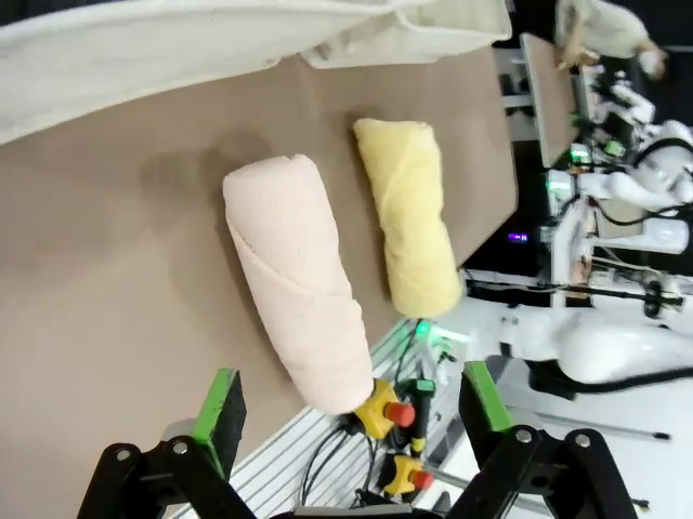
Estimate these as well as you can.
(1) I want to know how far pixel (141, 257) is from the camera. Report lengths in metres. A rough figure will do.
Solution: about 0.25 metres
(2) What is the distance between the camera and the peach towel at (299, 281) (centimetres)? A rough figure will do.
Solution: about 27 centimetres
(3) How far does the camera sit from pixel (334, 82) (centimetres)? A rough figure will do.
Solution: about 37 centimetres
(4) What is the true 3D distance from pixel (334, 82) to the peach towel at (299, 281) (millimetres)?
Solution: about 225 millimetres
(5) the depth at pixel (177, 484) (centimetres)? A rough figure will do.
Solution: about 9 centimetres
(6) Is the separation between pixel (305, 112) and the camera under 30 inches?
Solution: yes
